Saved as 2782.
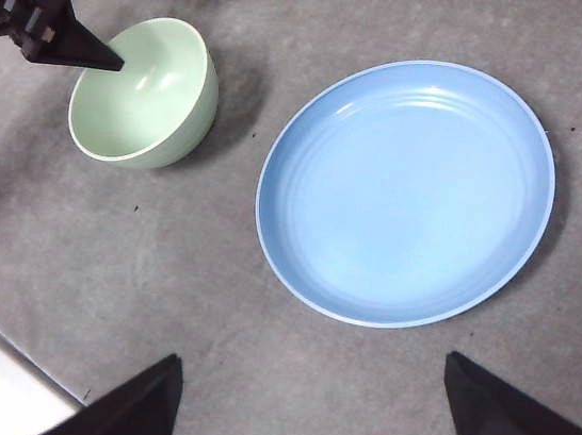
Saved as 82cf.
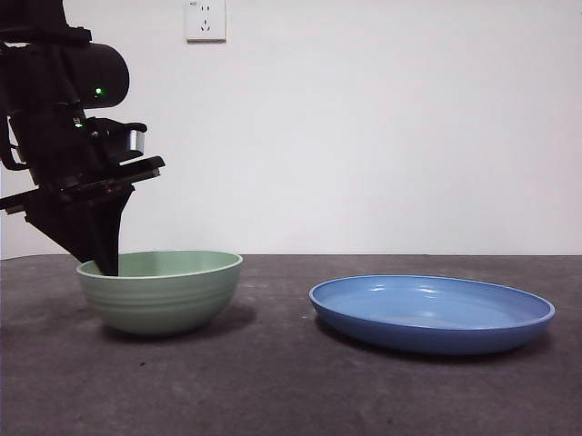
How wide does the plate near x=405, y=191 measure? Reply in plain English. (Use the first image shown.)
To fit around the plate near x=405, y=191, the fingers should spread 19.8 cm.
